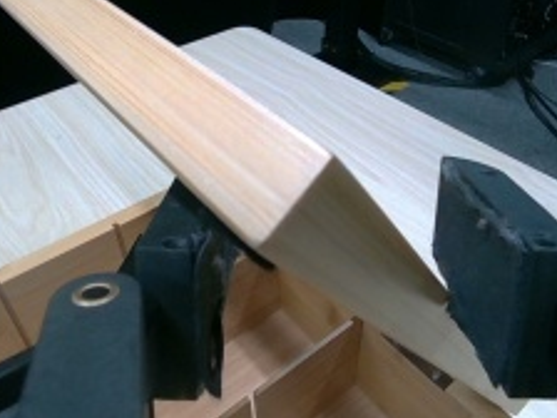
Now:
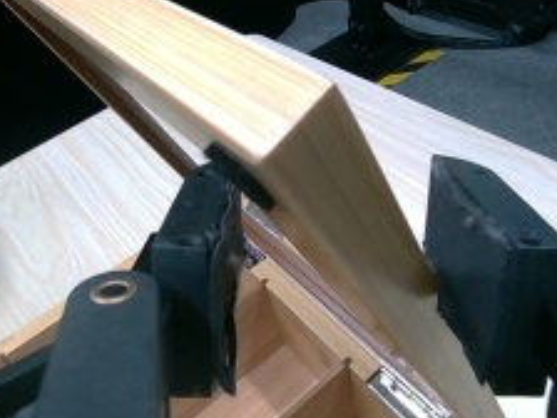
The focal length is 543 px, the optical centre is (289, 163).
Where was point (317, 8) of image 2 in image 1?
[293, 26]
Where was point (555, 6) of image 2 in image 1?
[516, 55]
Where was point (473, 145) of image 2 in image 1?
[465, 150]
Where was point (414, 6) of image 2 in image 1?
[385, 37]
